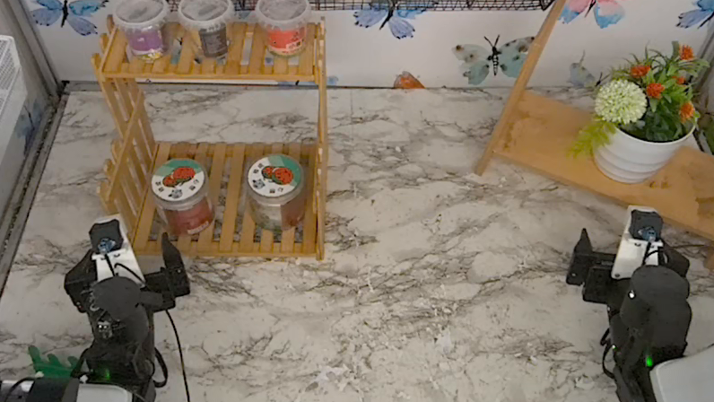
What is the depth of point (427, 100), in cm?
121.9
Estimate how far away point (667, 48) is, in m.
0.925
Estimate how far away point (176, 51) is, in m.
0.885
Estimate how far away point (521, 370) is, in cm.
90.7
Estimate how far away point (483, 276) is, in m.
0.992
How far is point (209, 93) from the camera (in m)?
1.231
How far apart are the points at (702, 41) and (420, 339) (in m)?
0.739
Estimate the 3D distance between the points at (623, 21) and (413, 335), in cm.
64.7
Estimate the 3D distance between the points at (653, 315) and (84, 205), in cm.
82.1
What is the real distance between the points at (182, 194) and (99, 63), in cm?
21.3
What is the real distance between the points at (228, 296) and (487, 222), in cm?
41.0
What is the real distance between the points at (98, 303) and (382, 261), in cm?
44.0
